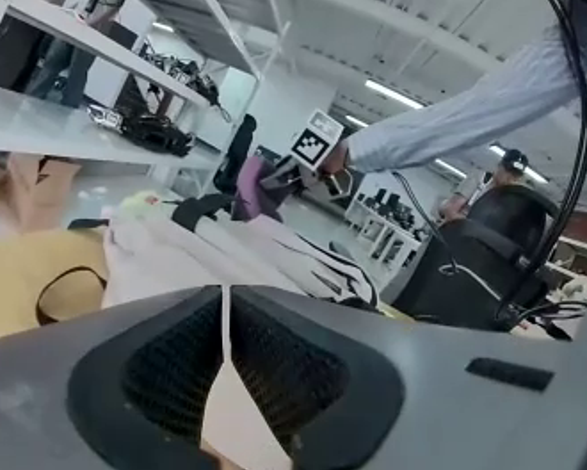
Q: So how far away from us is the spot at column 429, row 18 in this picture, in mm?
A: Around 2215 mm.
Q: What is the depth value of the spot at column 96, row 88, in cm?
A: Its depth is about 290.7 cm.
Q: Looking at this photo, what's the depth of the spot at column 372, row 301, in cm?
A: I'd say 49.7 cm.
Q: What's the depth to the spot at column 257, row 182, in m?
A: The camera is 0.570 m from the spot at column 257, row 182.
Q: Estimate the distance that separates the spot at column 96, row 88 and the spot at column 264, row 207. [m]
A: 4.190 m or so.
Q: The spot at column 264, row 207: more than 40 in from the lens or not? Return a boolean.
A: False
